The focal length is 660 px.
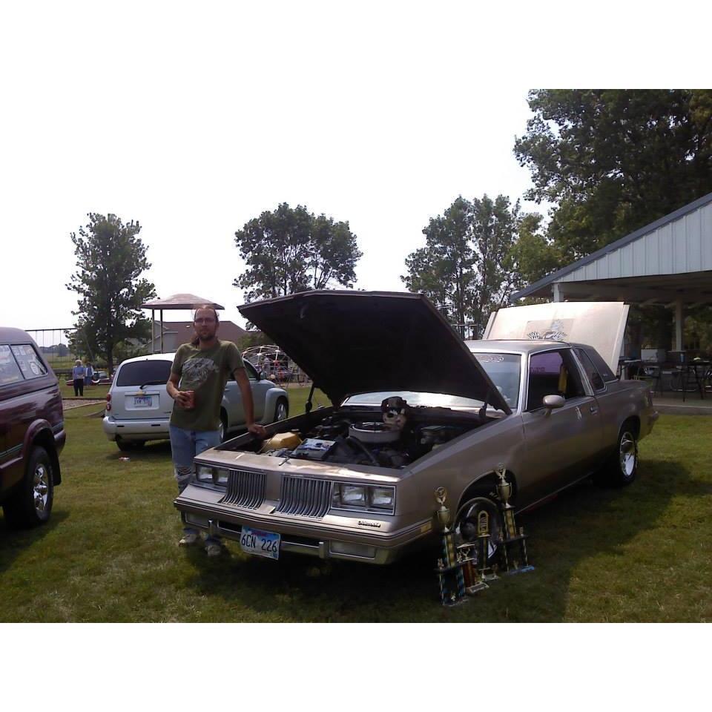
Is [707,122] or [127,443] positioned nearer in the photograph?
[127,443]

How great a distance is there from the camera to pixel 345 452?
193 inches

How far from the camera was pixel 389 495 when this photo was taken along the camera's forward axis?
3.92 meters

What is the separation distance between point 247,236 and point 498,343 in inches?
2044

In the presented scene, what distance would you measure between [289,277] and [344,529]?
52.6 m

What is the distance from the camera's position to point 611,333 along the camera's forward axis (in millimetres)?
8781

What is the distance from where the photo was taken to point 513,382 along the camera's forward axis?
219 inches

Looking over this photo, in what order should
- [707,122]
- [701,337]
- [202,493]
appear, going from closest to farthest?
[202,493], [707,122], [701,337]

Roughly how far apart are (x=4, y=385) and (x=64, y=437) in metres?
1.30

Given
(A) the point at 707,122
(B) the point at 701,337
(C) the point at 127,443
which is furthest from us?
(B) the point at 701,337

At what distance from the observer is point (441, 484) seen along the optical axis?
13.7ft

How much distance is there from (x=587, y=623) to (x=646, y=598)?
0.59 m

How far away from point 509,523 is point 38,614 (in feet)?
10.1

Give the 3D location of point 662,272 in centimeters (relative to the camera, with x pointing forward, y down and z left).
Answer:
(1407, -179, -656)

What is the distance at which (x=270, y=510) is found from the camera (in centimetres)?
421

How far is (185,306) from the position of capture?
68.3 feet

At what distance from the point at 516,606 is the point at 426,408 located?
1.97 meters

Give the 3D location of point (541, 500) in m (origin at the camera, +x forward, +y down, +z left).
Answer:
(5.37, 1.18, -1.51)

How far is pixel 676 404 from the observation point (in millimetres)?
14133

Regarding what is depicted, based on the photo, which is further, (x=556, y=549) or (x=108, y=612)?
(x=556, y=549)

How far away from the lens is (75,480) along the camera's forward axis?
824cm

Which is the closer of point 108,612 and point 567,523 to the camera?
point 108,612

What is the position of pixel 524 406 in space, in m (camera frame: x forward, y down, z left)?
(5.26, 0.41, -1.35)
